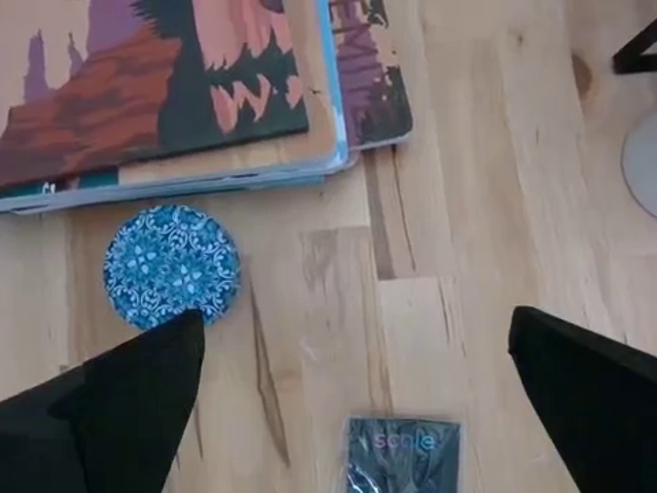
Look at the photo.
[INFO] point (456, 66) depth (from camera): 26.7 cm
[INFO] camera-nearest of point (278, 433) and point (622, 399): point (622, 399)
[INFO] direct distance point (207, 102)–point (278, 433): 17.3 cm
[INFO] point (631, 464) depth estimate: 7.3 cm
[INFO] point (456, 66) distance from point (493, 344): 16.4 cm
